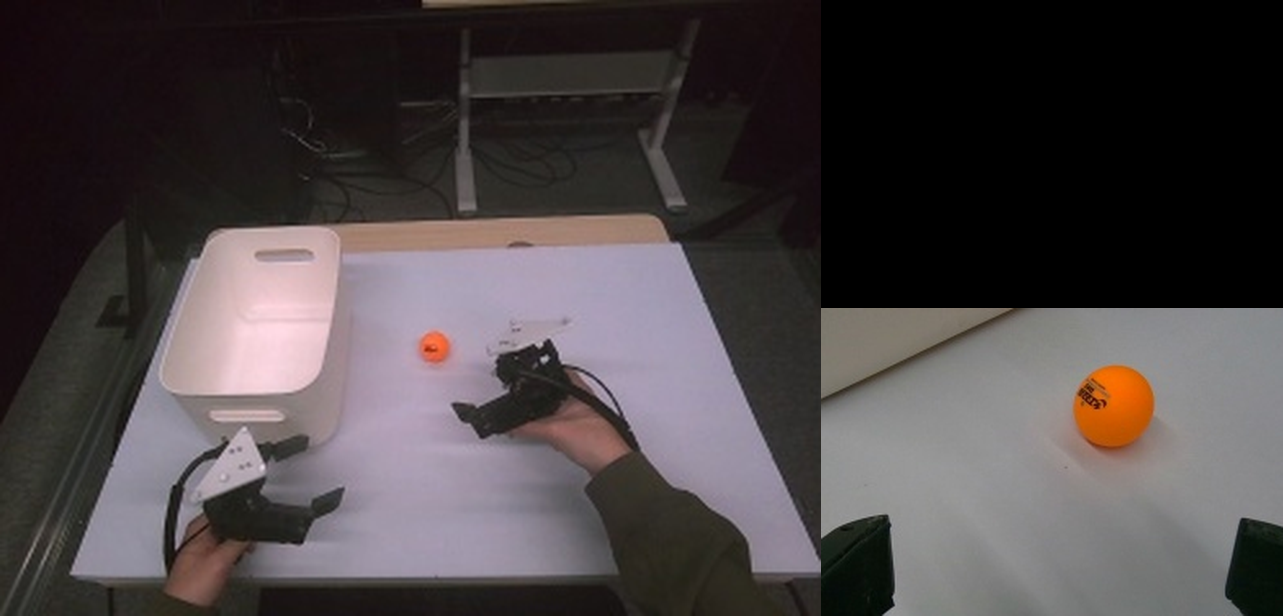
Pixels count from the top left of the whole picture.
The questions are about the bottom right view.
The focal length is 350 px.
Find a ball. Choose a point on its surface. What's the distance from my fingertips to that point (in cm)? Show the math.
Where the fingertips would meet: at (1051, 520), depth: about 11.2 cm
Ball: at (1113, 404), depth: about 16.1 cm
Ahead = object depth - fingertip depth = 16.1 - 11.2 = 4.9 cm
Right of the fingertips: about 3.3 cm
Down from the fingertips: about -5.1 cm
Straight-line distance = sqrt(ahead^2 + right^2 + down^2) = sqrt(4.9^2 + 3.3^2 + (-5.1)^2) = 7.8 cm
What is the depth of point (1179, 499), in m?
0.170
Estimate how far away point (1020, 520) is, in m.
0.168
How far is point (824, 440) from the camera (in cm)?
20.1
